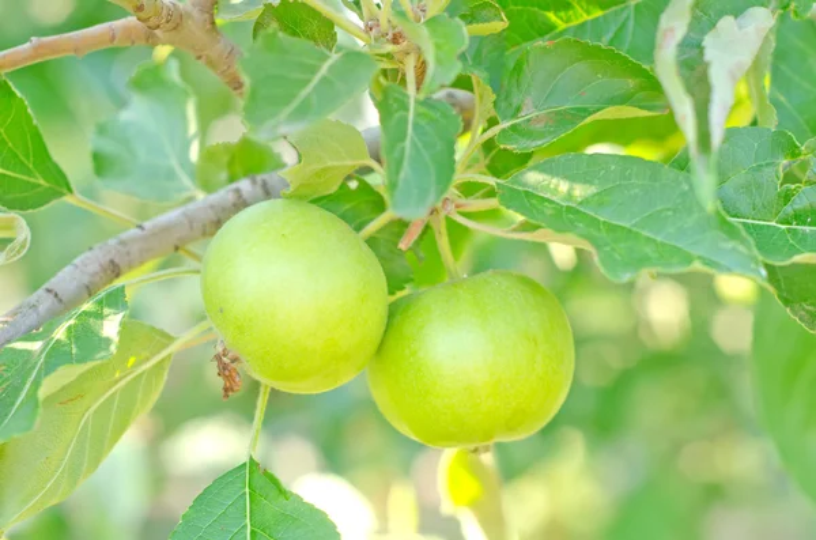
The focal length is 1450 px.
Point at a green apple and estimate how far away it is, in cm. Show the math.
Pixel: (475, 362)
Edge pixels: (371, 392), (570, 332)
Apparent size = √((570 − 371)² + (392 − 332)²) = 208 px
True size ≈ 6.7 cm
Depth = focal length × true size / apparent size = 1450 × 6.7 / 208 = 46.7 cm
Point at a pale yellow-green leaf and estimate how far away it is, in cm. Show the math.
Pixel: (732, 61)
Edge pixels: (711, 150), (748, 10)
Apparent size = √((748 − 711)² + (150 − 10)²) = 145 px
True size ≈ 4.1 cm
Depth = focal length × true size / apparent size = 1450 × 4.1 / 145 = 41.0 cm
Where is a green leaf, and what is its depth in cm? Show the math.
Pixel: (629, 214)
Edge pixels: (501, 184), (756, 257)
Apparent size = √((756 − 501)² + (257 − 184)²) = 265 px
True size ≈ 7.7 cm
Depth = focal length × true size / apparent size = 1450 × 7.7 / 265 = 42.1 cm
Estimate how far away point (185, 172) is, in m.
0.65
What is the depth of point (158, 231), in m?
0.54
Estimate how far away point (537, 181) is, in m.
0.45
